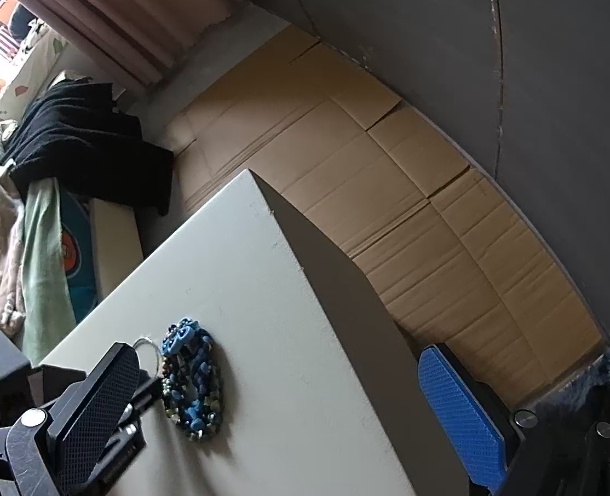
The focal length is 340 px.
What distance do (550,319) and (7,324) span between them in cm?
99.3

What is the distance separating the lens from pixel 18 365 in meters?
0.130

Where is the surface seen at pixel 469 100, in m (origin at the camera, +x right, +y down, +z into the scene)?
(0.294, -0.257, 0.503)

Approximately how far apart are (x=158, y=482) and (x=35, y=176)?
80.5 cm

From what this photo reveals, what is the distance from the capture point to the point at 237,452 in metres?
0.212

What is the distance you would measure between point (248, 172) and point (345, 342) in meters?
0.168

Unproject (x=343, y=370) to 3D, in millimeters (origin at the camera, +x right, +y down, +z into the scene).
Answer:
(24, 76, 199)

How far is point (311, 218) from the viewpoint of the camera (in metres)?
0.793

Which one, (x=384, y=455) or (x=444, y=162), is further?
(x=444, y=162)

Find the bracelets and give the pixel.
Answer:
[194, 389]

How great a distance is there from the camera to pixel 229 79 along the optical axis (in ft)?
3.790

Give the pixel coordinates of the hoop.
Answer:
[145, 341]

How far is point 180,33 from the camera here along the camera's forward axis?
4.098 ft

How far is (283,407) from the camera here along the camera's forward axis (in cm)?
20.9

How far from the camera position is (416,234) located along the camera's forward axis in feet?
2.192

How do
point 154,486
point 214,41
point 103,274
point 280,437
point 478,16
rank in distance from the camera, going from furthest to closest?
1. point 214,41
2. point 103,274
3. point 478,16
4. point 154,486
5. point 280,437

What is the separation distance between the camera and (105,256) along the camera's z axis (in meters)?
0.721

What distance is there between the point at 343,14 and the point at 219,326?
0.781m

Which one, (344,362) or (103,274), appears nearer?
(344,362)
